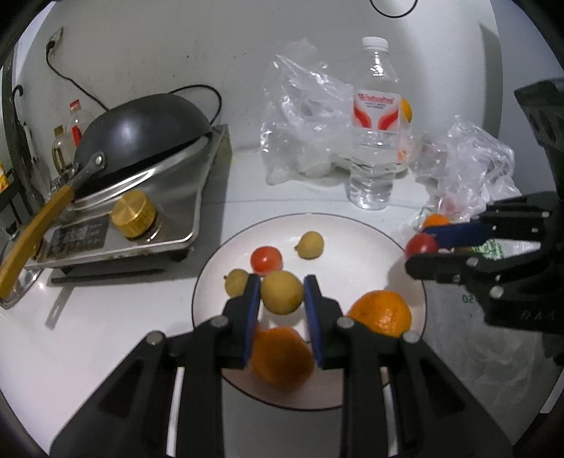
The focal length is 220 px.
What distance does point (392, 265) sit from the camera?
165 mm

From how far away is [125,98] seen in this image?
394mm

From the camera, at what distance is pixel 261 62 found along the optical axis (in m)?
0.412

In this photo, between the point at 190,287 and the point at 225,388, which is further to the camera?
the point at 190,287

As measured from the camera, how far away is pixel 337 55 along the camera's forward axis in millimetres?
408

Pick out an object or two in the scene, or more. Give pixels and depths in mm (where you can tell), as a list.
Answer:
- small red tomato (266, 260): 178 mm
- water bottle (375, 123)
- yellow fruit (282, 291): 112 mm
- white plate (352, 240): 199 mm
- upturned black wok (140, 130): 241 mm

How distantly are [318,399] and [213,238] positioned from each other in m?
0.207

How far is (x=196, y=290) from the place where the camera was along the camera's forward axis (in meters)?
0.150

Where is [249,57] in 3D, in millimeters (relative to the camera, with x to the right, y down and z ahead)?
(-74, -413, 401)

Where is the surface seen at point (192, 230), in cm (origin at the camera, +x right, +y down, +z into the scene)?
(-6.8, 0.2, 15.8)

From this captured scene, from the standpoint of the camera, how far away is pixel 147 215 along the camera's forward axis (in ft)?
0.495

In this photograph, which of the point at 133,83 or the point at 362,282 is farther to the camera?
the point at 133,83

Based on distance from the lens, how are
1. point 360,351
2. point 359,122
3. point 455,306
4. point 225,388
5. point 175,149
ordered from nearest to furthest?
point 360,351, point 225,388, point 455,306, point 359,122, point 175,149

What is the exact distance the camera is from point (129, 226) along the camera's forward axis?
0.140 m

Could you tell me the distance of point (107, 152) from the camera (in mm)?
217

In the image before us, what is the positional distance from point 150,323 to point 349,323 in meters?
0.176

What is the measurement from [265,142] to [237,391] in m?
0.307

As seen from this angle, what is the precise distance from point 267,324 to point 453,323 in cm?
16.2
